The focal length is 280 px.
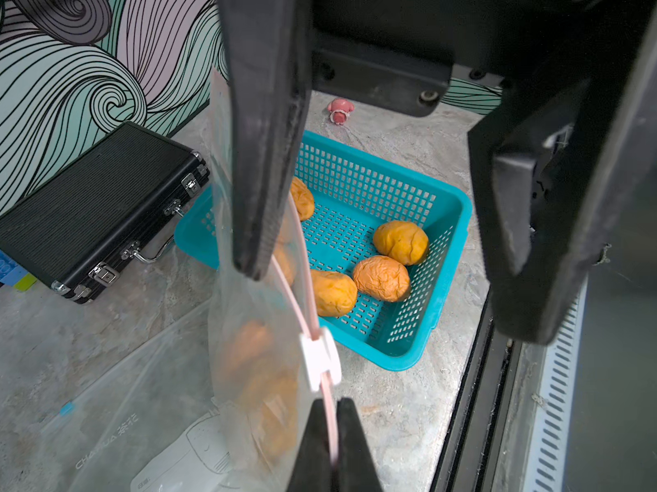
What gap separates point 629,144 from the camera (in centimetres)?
5.7

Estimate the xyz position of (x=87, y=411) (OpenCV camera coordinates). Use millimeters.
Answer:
(-330, 213, 374)

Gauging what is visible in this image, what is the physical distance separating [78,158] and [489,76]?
680 millimetres

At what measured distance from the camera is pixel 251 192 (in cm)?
6.2

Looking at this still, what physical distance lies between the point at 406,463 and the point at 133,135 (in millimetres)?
694

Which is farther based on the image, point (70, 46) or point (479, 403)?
point (70, 46)

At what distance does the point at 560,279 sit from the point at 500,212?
0.116 feet

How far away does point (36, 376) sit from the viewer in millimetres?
399

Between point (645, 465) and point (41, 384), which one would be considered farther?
point (41, 384)

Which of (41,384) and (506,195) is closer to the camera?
(506,195)

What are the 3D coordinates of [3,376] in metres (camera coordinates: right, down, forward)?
(-0.476, 0.179, 0.401)

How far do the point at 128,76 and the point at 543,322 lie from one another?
73.6 cm

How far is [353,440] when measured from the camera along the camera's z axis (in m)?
0.072

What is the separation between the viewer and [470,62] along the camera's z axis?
9.3 cm

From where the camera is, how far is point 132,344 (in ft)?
1.366

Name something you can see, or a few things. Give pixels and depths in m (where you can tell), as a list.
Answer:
- blue brick (0, 263)
- white slider (320, 358)
- black case (97, 204): 0.466 m

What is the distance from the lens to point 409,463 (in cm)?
33.6

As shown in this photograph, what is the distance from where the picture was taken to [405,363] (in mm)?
287
